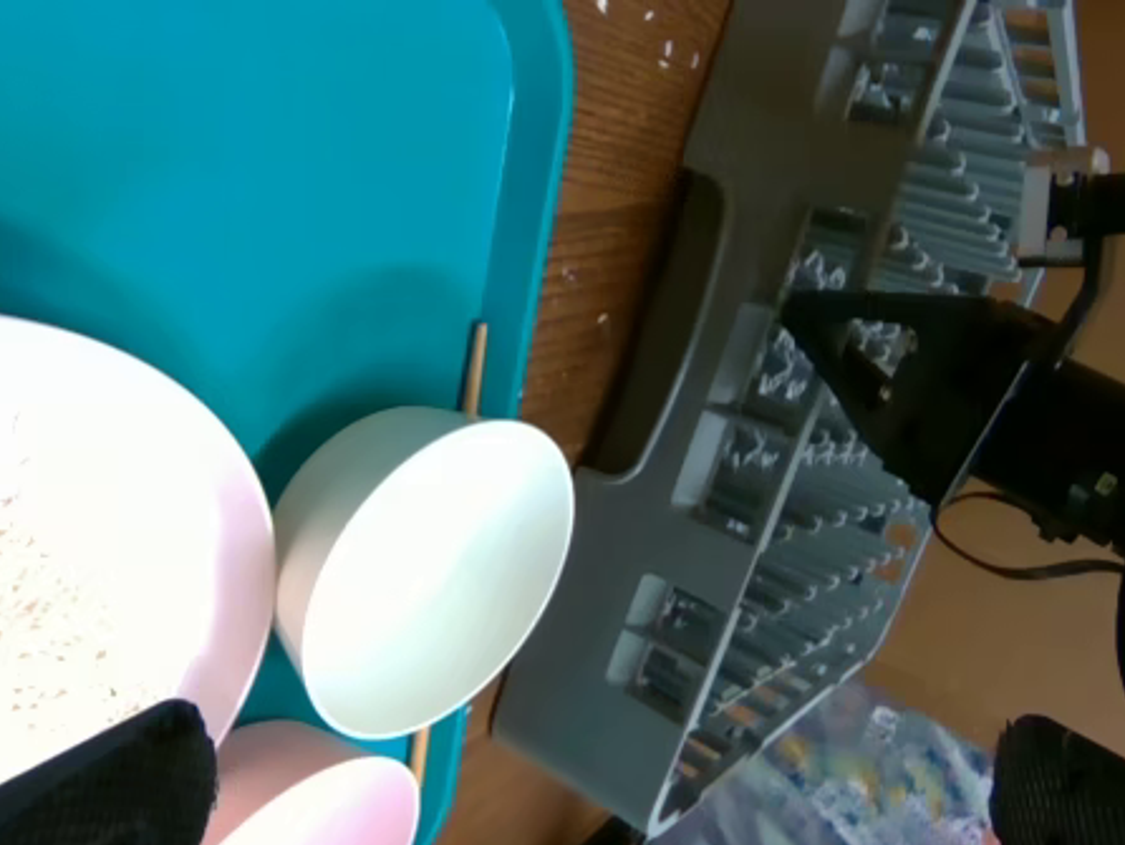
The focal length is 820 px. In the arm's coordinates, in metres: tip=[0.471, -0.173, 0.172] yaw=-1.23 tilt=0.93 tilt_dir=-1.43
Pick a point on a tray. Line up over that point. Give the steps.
Tray: pixel (230, 185)
Going straight down, the gripper lands at: (14, 351)
Error right in the image ≈ 0.067 m
Error up in the image ≈ 0.015 m
Image right, in the arm's axes = (cos(yaw), sin(yaw)) = (cos(-1.23), sin(-1.23)) = (0.334, -0.942)
Image up, in the arm's axes = (-sin(yaw), cos(yaw)) = (0.942, 0.334)
Move = error right × image right + error up × image up = 0.067 × (0.334, -0.942) + 0.015 × (0.942, 0.334) = (0.037, -0.058) m
Target = tip + move = (0.471, -0.173) + (0.037, -0.058) = (0.508, -0.231) m
Distance to move = √(0.037² + (-0.058)²) = 0.069 m
Lined up before the move (within 0.02 m)? 0.069 ≥ 0.02, so no
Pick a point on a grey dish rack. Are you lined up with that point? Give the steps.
Grey dish rack: pixel (881, 109)
Going straight down, the gripper lands at: (14, 351)
Error right in the image ≈ 0.306 m
Error up in the image ≈ 0.006 m
Image right, in the arm's axes = (cos(yaw), sin(yaw)) = (cos(-1.23), sin(-1.23)) = (0.334, -0.942)
Image up, in the arm's axes = (-sin(yaw), cos(yaw)) = (0.942, 0.334)
Move = error right × image right + error up × image up = 0.306 × (0.334, -0.942) + 0.006 × (0.942, 0.334) = (0.108, -0.286) m
Target = tip + move = (0.471, -0.173) + (0.108, -0.286) = (0.579, -0.459) m
Distance to move = √(0.108² + (-0.286)²) = 0.306 m
Lined up (within 0.02 m)? 0.306 ≥ 0.02, so no
